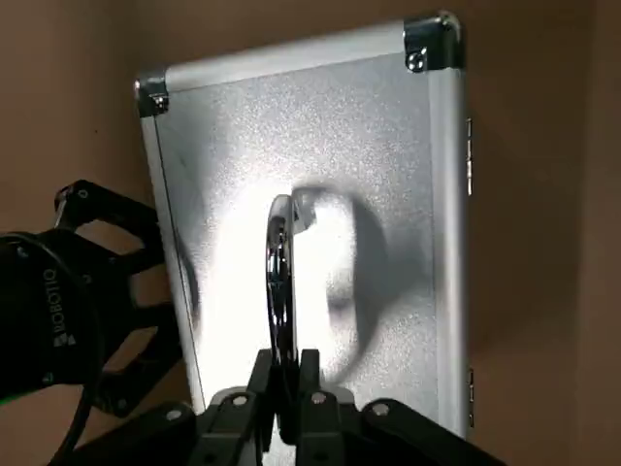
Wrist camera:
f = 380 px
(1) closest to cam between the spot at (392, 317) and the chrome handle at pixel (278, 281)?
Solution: chrome handle at pixel (278, 281)
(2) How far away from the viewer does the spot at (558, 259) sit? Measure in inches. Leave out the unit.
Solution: 11
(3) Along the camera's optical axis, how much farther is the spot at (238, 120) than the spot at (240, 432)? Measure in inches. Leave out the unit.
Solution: 3
